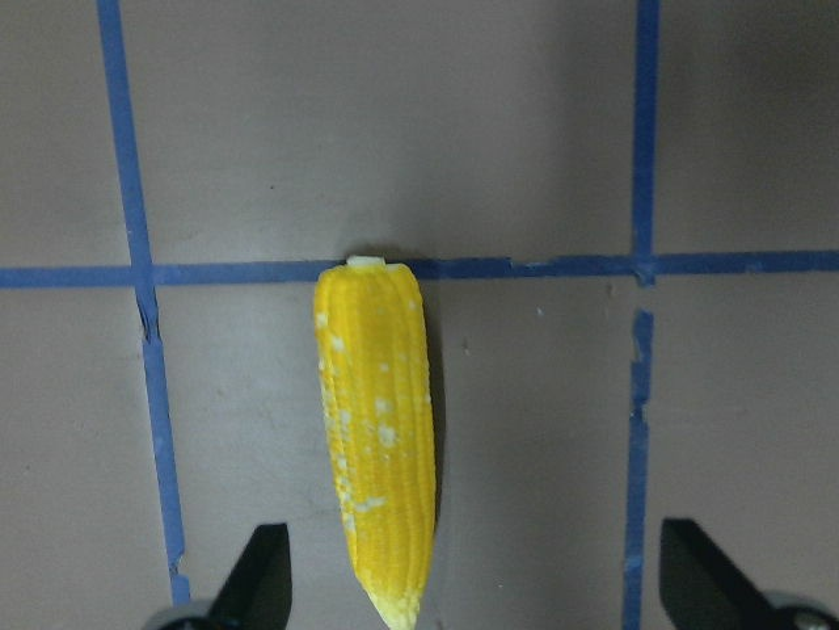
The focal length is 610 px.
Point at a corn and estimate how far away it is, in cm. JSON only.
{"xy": [369, 301], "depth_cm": 24.7}
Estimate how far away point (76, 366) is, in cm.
27.4
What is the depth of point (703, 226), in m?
0.26
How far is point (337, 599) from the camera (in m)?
0.30
